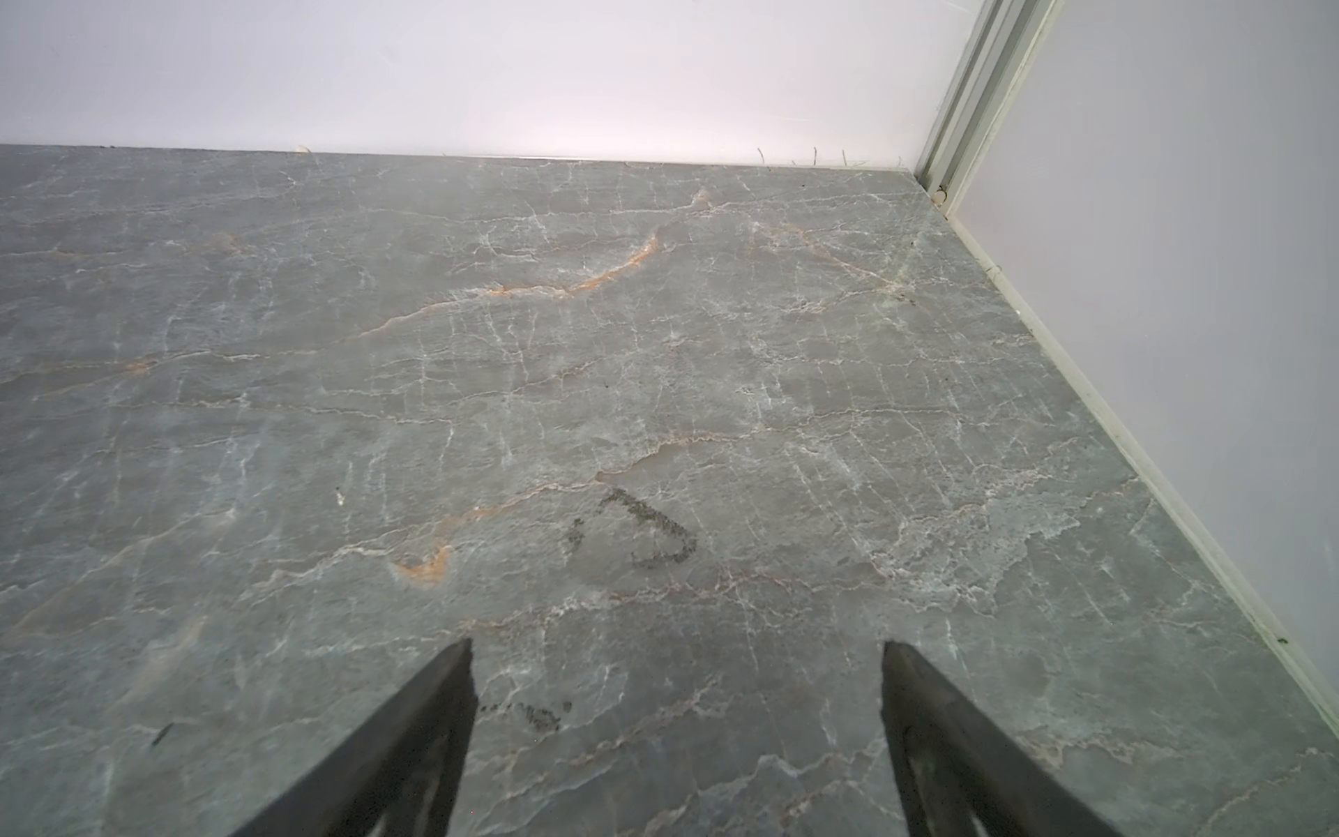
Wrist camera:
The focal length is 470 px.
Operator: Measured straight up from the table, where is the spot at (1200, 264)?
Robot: roughly 5.3 cm
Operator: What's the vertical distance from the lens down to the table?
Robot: roughly 17.2 cm
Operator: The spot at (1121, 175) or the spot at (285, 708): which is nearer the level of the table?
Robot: the spot at (285, 708)
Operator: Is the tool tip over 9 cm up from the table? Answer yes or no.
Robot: no
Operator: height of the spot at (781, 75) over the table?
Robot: roughly 4.7 cm
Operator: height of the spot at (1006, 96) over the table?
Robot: roughly 5.6 cm
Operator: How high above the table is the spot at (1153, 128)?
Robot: roughly 8.2 cm
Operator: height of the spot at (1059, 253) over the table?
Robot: roughly 1.6 cm
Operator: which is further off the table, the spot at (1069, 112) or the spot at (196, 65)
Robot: the spot at (1069, 112)
